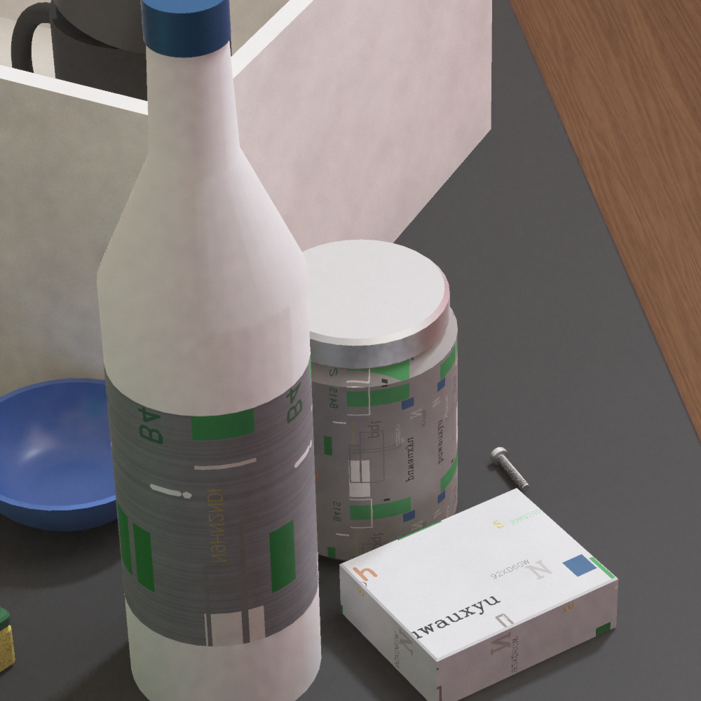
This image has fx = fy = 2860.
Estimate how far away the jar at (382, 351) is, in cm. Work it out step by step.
Physical size ≈ 12.3 cm
Opposite edges: (377, 240), (392, 541)
Size in pixels = √((392 - 377)² + (541 - 240)²) = 301 px
Depth = focal length · physical size / size in pixels = 2860 · 12.3 / 301 = 116.9 cm
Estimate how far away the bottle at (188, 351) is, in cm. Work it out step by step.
Physical size ≈ 7.5 cm
Opposite edges: (103, 355), (309, 346)
Size in pixels = √((309 - 103)² + (355 - 346)²) = 206 px
Depth = focal length · physical size / size in pixels = 2860 · 7.5 / 206 = 104.1 cm
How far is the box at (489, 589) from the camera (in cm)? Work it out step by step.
Physical size ≈ 9.3 cm
Opposite edges: (373, 644), (582, 547)
Size in pixels = √((582 - 373)² + (644 - 547)²) = 230 px
Depth = focal length · physical size / size in pixels = 2860 · 9.3 / 230 = 115.6 cm
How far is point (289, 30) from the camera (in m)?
1.21
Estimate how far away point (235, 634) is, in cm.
108.4
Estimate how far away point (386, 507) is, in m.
1.16
